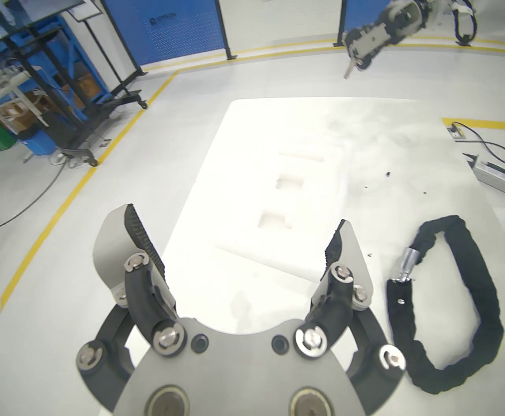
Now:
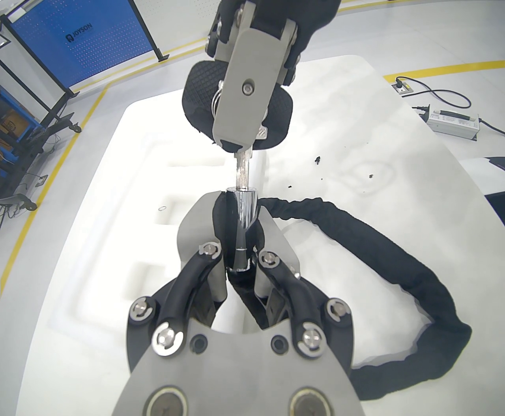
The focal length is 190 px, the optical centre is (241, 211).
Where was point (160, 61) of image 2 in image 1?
[228, 60]
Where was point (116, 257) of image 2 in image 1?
[249, 203]
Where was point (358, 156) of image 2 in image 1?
[417, 178]
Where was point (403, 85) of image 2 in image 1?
[457, 130]
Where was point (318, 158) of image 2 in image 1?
[388, 173]
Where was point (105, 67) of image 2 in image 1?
[178, 55]
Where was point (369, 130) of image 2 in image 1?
[428, 162]
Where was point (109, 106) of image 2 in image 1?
[176, 91]
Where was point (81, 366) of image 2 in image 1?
[213, 266]
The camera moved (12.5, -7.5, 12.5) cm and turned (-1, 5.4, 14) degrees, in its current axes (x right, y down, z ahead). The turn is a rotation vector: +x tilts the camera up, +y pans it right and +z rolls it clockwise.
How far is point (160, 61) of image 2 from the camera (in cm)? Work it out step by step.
In image 1: (228, 60)
Lens distortion: too large to triangulate
Estimated depth: about 240.1 cm
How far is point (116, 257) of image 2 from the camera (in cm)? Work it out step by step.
In image 1: (249, 203)
Lens distortion: small
With the camera's turn undone = (249, 203) rotated by (1, -5.4, -14) degrees = (229, 200)
Parallax in x = 229 - 116 = 113 px
Pixels from centre = 229 - 241 = -12 px
Depth = (focal length * move right - pixels from centre * move ahead) / parallax = (190 * 12.5 - (-12) * 12.5) / 113 = (2375 - (-150)) / 113 = 2525 / 113 = 22.3 cm
